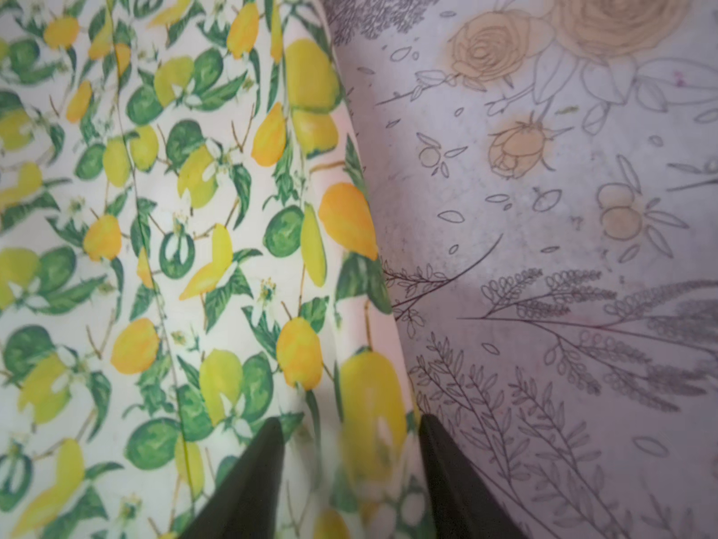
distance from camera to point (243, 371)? 11.4 centimeters
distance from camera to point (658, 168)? 9.8 centimeters
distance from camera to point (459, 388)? 10.7 centimeters
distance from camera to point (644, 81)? 10.1 centimeters
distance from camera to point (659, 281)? 9.5 centimeters
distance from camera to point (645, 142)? 9.9 centimeters
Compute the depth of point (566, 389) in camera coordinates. 9.9 centimeters
